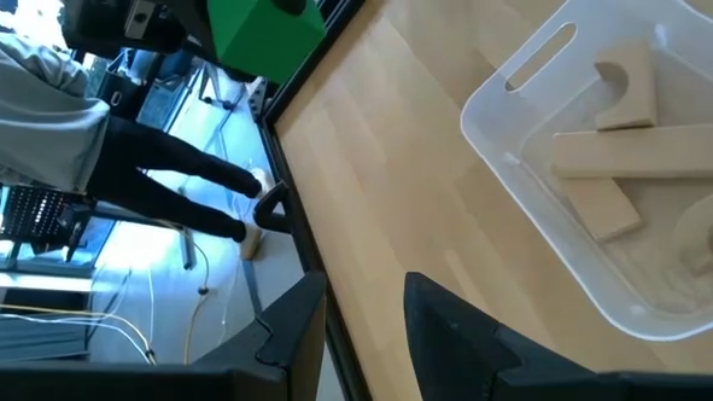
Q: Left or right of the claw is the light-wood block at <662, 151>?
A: Right, I think.
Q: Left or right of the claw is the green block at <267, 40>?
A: Left, I think.
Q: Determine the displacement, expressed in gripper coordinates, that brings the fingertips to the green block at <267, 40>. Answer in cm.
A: It's 3.3 cm left, 6.9 cm up and 6.0 cm forward in the gripper's frame.
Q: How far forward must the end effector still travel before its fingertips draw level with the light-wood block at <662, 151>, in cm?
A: 15.0 cm from the fingertips.
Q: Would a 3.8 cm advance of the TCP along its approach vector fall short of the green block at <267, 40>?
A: Yep.
